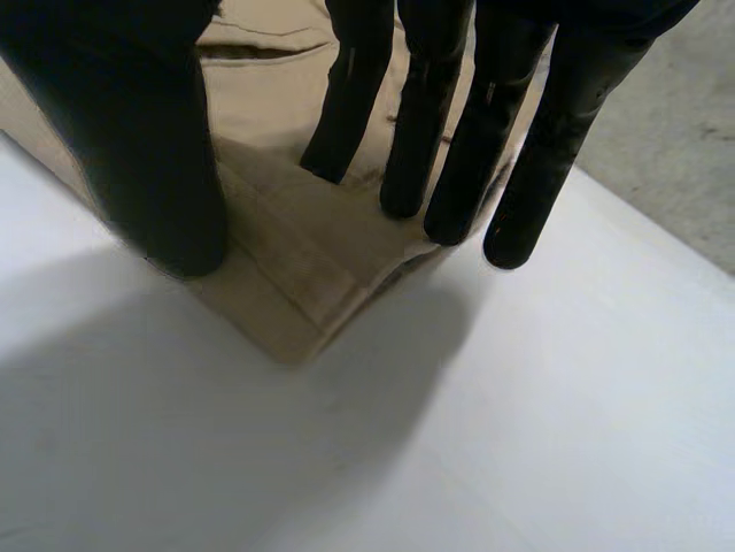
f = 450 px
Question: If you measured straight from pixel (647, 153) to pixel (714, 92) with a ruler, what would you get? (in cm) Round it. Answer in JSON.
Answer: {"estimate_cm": 8}

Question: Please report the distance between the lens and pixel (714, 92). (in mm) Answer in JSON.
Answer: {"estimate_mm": 479}

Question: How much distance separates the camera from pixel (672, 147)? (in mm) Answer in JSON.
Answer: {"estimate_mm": 513}

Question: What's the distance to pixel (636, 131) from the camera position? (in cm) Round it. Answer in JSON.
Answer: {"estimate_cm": 52}

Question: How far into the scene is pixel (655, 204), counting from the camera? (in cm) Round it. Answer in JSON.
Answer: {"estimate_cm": 54}

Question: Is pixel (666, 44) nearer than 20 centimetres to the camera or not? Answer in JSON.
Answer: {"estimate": false}

